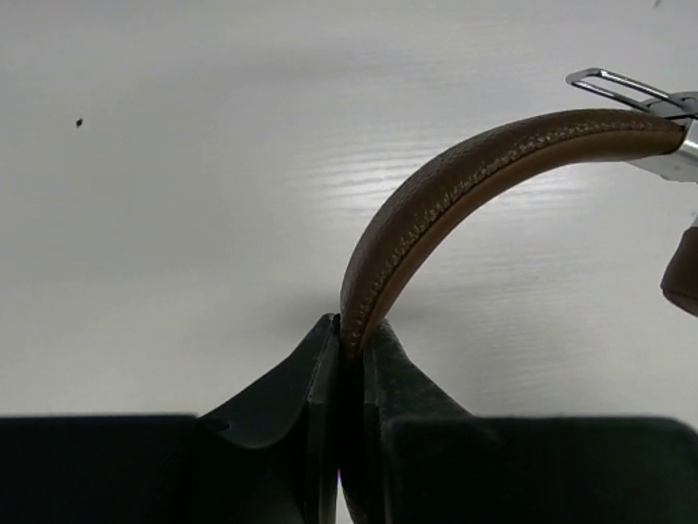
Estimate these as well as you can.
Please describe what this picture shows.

Dark gripper jaws hold a curved brown band with visible stitching, joined to silver-coloured parts at the right, above a pale, shiny surface.

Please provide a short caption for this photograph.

Gripper holding a curved, stitched band

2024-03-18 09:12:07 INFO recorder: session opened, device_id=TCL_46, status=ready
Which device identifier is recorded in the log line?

TCL_46

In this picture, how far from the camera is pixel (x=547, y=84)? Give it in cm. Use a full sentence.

Along the camera's viewing axis, pixel (x=547, y=84) is 32.8 cm out.

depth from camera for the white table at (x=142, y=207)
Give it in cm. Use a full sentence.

The distance from the camera to the white table at (x=142, y=207) is 30.3 cm.

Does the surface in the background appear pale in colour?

Yes, it does.

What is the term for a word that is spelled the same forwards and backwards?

A palindrome

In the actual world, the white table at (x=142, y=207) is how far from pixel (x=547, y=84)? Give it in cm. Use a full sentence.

Pixel (x=547, y=84) lies at a distance from the white table at (x=142, y=207) of about 25.6 cm.

